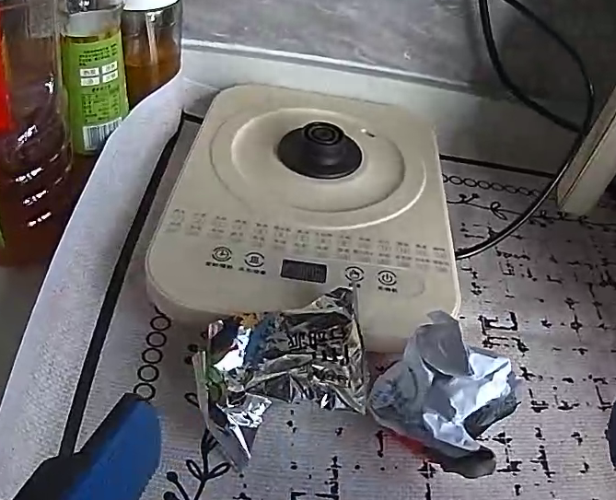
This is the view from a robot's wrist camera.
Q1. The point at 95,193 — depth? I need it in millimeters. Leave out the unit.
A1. 312

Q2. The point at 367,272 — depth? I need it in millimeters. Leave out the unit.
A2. 303

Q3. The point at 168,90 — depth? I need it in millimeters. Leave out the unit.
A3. 380

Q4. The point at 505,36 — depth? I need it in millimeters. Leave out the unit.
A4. 399

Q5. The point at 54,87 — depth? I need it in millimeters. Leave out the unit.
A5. 272

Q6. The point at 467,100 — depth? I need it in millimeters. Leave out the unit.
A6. 428

